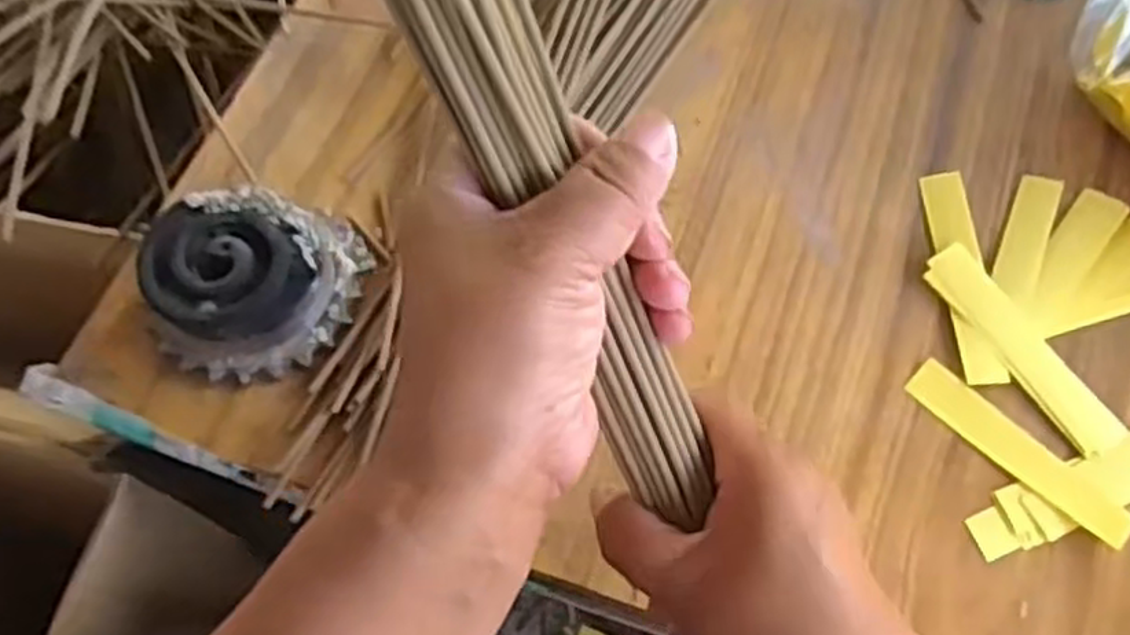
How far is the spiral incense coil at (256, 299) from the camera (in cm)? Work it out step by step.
Opposite edges: (135, 269), (374, 269)
Actual size ≈ 9.9 cm
Size in the image = 374 - 135 = 239 px
Focal length ≈ 950 px
Distance = focal length · actual size / size in the image = 950 · 9.9 / 239 = 39.4 cm
